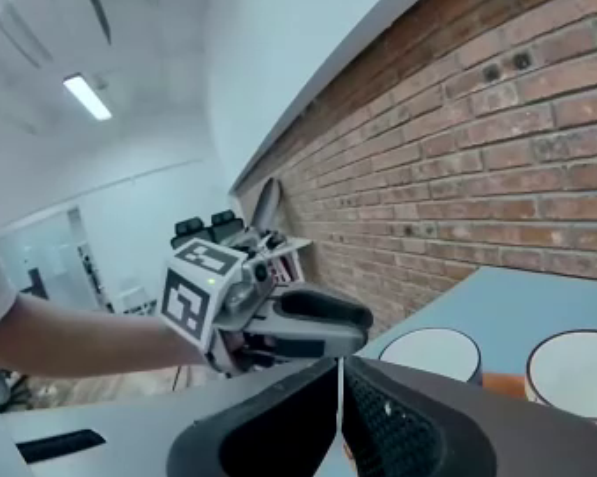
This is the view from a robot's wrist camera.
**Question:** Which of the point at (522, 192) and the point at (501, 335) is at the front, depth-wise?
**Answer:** The point at (501, 335)

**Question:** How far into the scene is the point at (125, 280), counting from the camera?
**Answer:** Roughly 404 cm

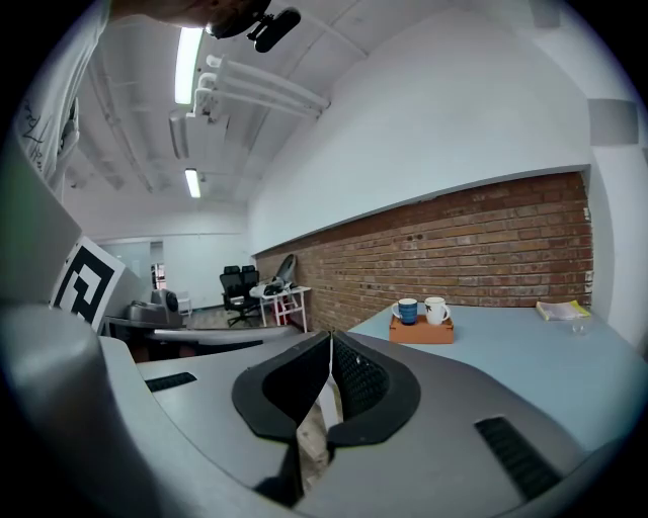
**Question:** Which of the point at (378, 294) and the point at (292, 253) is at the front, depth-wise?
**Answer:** The point at (378, 294)

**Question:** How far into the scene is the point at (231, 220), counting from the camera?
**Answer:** Roughly 381 cm

